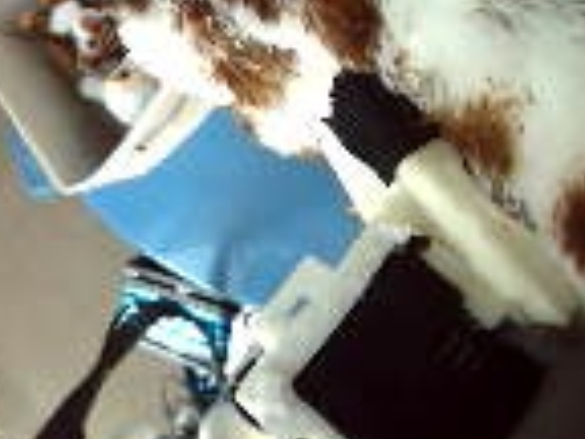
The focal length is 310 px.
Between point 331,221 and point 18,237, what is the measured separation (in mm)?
1997

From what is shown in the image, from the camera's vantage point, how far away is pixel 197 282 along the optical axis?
1.435 ft

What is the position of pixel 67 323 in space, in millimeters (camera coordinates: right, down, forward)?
(-1387, 654, 1509)

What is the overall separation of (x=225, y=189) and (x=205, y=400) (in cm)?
47.4

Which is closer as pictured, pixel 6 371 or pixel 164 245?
pixel 164 245

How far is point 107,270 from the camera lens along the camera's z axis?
1356 mm

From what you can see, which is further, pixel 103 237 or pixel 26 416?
pixel 26 416

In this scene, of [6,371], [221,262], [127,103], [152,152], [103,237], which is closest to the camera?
[127,103]

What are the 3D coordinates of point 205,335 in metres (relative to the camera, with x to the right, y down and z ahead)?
(-0.139, 0.198, 0.490)

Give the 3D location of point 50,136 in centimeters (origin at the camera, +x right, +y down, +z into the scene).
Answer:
(-26.0, -10.8, 27.3)

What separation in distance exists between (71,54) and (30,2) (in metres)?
0.141

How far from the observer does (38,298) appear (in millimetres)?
1499

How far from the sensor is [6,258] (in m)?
1.462

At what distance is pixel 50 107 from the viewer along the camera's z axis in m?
0.299

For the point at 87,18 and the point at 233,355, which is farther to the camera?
the point at 233,355

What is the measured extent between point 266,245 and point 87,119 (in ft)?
0.988

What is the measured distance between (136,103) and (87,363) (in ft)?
6.714

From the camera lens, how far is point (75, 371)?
161.3cm

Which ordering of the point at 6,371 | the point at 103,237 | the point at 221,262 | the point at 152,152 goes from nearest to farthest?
the point at 152,152
the point at 221,262
the point at 103,237
the point at 6,371

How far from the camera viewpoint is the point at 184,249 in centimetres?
42.7

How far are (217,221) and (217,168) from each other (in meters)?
0.071

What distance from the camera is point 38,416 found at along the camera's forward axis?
6.344 ft

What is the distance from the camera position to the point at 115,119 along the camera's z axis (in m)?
0.378
